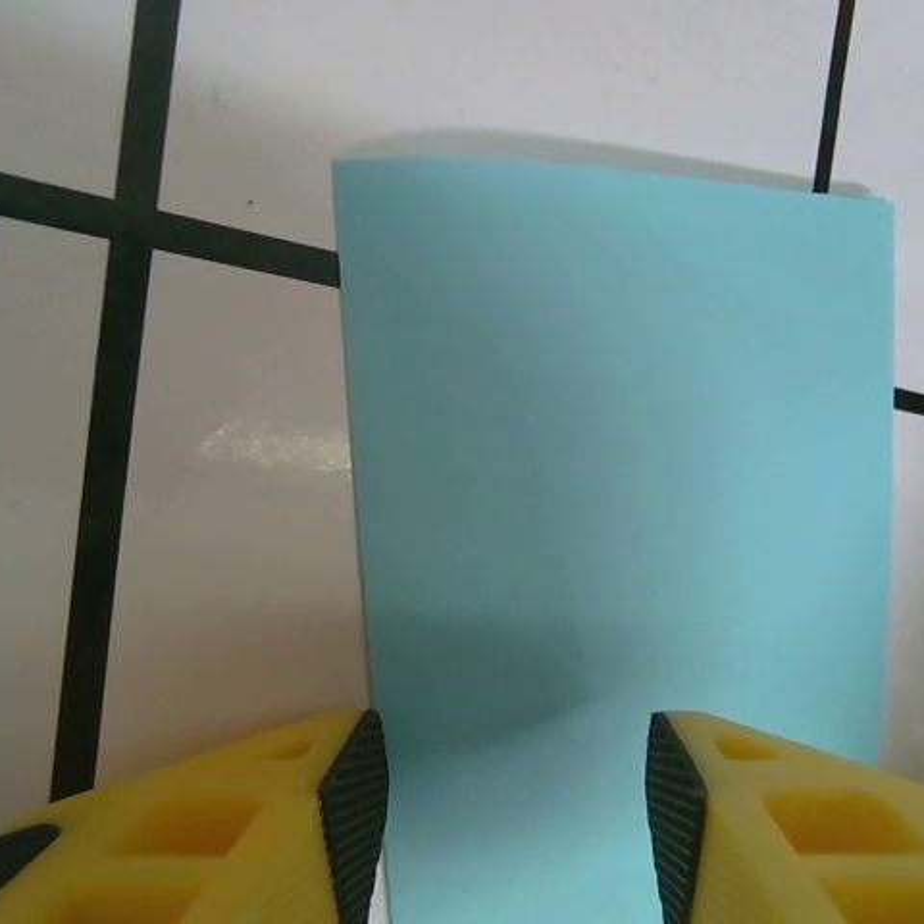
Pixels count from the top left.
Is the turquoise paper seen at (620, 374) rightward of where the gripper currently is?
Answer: yes
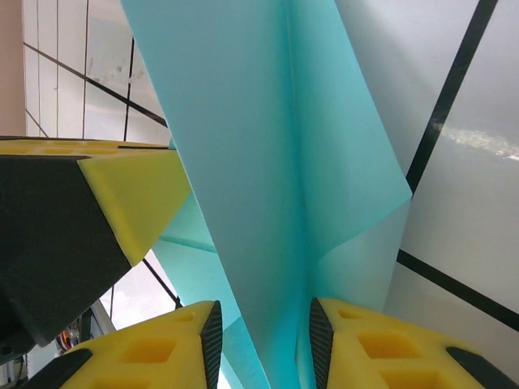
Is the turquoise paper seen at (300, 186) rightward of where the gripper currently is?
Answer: yes
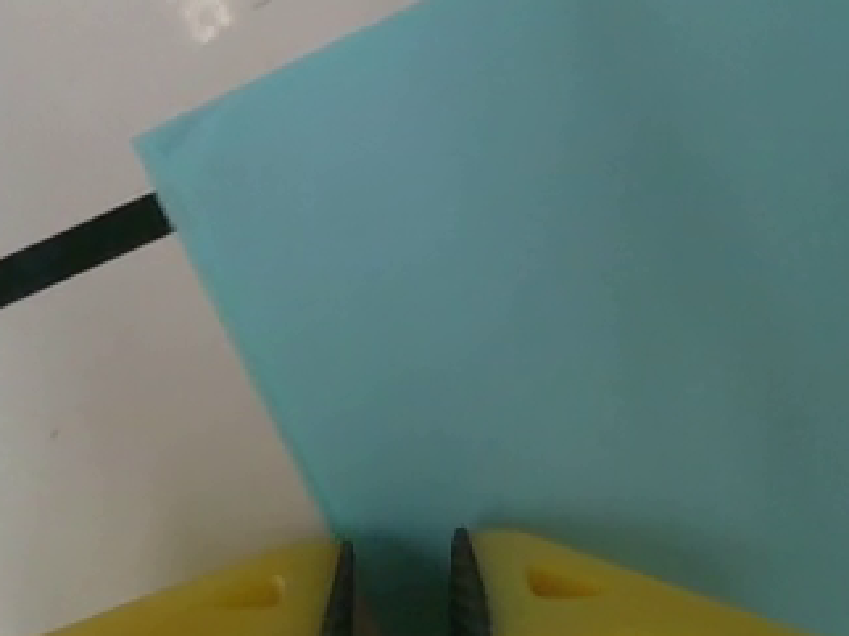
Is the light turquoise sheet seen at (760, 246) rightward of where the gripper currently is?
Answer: yes
